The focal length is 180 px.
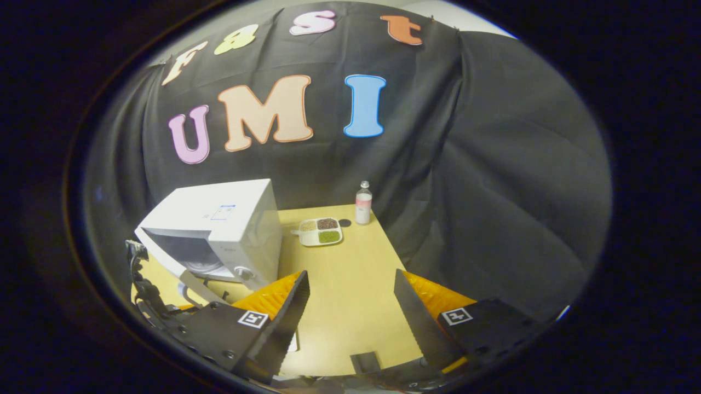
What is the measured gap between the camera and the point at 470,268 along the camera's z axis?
0.587 m

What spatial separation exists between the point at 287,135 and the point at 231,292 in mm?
640

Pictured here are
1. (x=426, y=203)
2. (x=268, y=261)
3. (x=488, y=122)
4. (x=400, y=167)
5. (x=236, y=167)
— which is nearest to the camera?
(x=268, y=261)

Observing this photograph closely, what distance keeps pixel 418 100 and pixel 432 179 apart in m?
0.435

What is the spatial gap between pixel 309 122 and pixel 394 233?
2.598 feet

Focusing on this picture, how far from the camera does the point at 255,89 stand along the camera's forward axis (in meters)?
0.430

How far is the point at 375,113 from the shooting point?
0.582 m

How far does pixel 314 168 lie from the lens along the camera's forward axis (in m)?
0.679

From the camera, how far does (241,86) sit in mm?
404

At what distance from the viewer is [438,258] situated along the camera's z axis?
0.825 metres

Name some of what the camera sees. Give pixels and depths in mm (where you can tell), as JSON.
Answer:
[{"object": "handle", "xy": [182, 290]}, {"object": "small bottle", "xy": [363, 203], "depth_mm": 626}, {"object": "microwave", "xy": [219, 219], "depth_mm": 307}, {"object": "divided white tray", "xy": [321, 231], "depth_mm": 638}]

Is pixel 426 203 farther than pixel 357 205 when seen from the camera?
Yes

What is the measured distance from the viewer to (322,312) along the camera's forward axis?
1.173ft

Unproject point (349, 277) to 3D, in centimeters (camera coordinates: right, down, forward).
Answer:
(-0.4, 25.1, 46.4)

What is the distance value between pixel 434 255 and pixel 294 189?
0.832 m

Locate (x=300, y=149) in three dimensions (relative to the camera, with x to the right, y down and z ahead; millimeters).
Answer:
(-190, -222, 618)

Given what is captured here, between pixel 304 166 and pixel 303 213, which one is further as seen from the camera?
pixel 303 213

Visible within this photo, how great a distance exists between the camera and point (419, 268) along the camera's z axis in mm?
993
